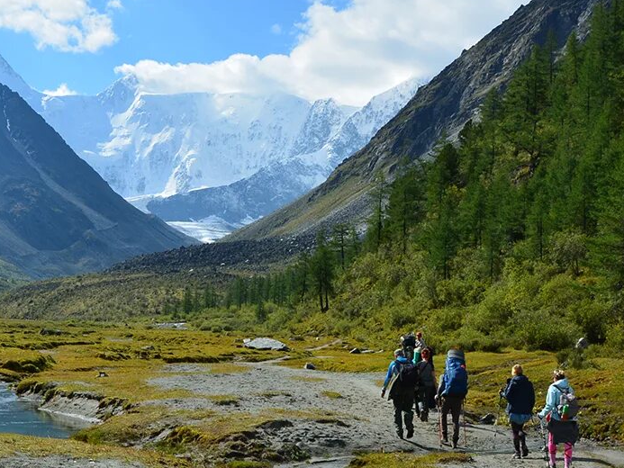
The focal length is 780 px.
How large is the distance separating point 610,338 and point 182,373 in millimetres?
35091

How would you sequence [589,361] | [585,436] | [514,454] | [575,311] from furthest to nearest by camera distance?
[575,311], [589,361], [585,436], [514,454]

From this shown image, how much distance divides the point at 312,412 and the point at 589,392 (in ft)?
50.6

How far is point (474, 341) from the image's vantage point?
80.3 metres

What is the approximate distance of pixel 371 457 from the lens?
1280 inches

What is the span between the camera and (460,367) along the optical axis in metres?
33.8

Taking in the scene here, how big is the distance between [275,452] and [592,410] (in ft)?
54.6

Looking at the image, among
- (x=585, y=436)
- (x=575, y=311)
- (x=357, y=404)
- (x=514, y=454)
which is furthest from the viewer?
(x=575, y=311)

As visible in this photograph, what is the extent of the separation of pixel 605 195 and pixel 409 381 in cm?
5354

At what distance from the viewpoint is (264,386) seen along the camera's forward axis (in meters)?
57.3

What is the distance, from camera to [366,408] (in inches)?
1878

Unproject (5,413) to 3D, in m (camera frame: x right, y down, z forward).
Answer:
(-20.67, 12.15, 49.56)

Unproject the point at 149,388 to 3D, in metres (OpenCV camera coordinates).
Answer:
(-11.80, 11.24, 55.00)

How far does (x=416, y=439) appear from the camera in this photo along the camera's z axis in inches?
1476

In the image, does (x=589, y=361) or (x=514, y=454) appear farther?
(x=589, y=361)

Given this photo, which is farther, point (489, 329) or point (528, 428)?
point (489, 329)

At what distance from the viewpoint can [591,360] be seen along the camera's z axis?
6263 centimetres

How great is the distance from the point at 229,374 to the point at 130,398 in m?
17.3

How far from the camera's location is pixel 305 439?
3777cm

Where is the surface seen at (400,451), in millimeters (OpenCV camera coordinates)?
(3751, 9567, 34628)

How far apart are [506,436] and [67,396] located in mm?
31201

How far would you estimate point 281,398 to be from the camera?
50.1 metres
